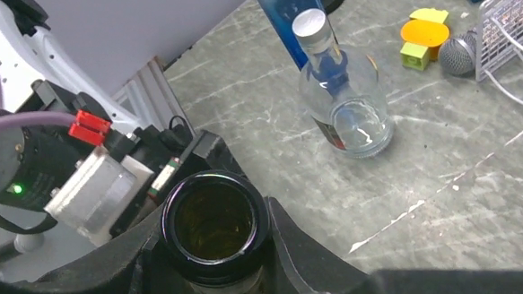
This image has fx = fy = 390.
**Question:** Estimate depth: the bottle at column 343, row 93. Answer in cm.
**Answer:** 42.5

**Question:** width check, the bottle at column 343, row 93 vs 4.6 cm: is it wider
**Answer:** yes

